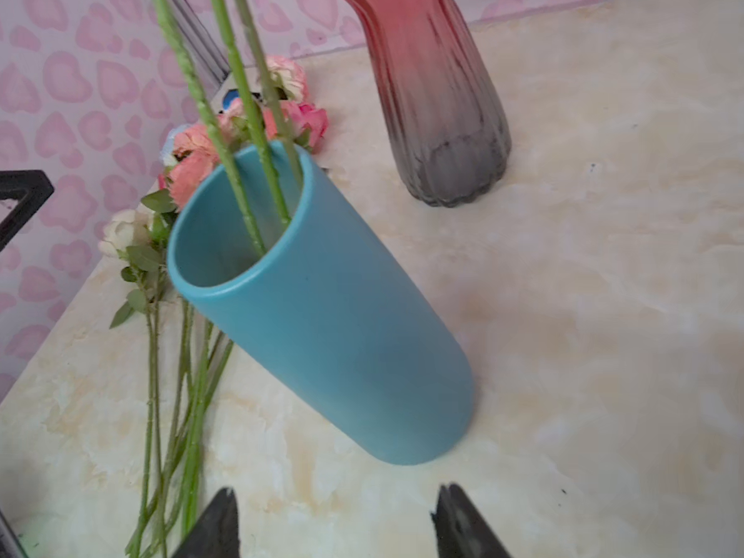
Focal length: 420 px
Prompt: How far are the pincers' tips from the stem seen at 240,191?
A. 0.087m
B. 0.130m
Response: B. 0.130m

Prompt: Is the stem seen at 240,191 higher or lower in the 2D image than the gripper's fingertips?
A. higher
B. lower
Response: A. higher

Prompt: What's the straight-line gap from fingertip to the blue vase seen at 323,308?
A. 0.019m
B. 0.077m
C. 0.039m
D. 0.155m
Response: B. 0.077m

